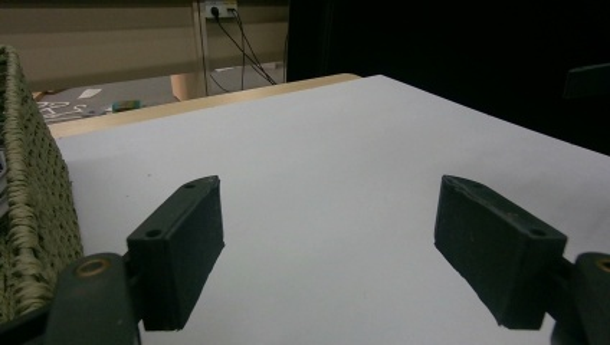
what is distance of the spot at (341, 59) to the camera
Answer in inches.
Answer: roughly 58.1 inches
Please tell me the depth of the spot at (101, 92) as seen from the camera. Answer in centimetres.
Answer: roughly 211.3 centimetres
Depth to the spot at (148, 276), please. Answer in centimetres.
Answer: roughly 6.6 centimetres
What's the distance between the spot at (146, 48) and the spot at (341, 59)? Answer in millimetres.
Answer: roughly 917 millimetres
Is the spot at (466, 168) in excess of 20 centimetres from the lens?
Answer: yes
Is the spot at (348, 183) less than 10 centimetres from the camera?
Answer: no
